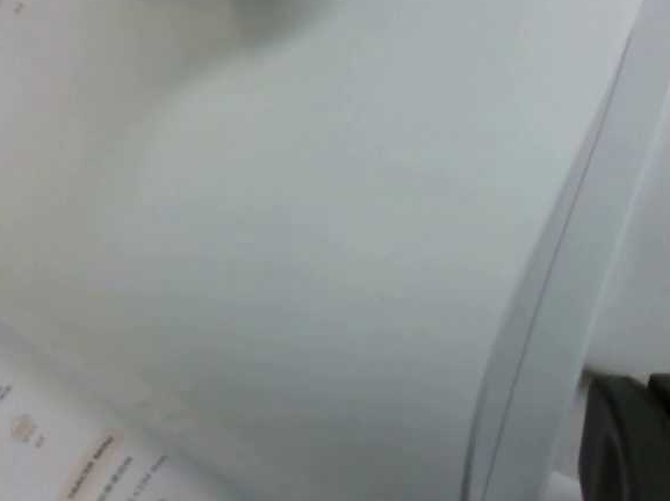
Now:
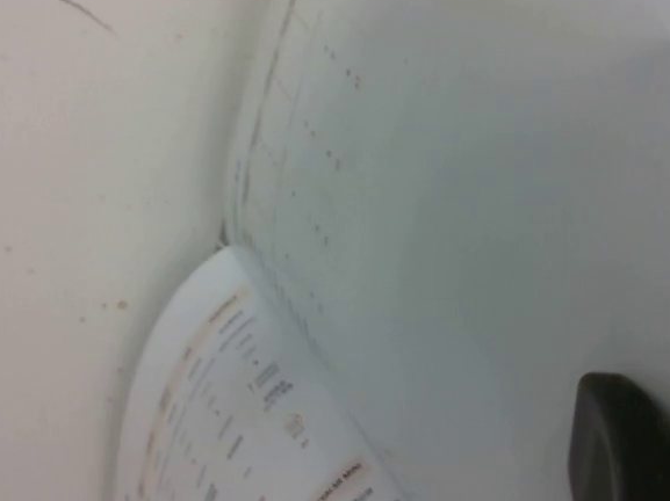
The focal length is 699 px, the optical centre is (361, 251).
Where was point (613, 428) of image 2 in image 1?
on the gripper
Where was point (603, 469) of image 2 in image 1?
on the gripper
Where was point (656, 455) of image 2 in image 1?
on the gripper
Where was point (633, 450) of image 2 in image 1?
on the gripper
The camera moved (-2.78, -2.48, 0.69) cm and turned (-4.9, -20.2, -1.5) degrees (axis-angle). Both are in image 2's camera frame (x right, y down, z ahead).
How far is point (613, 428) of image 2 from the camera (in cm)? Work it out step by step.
Match in image 1: it moves with the camera, so can't triangulate
Depth by eye ≈ 9.2 cm
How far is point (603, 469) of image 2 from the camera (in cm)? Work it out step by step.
Match in image 1: it moves with the camera, so can't triangulate
Depth by eye ≈ 9.0 cm
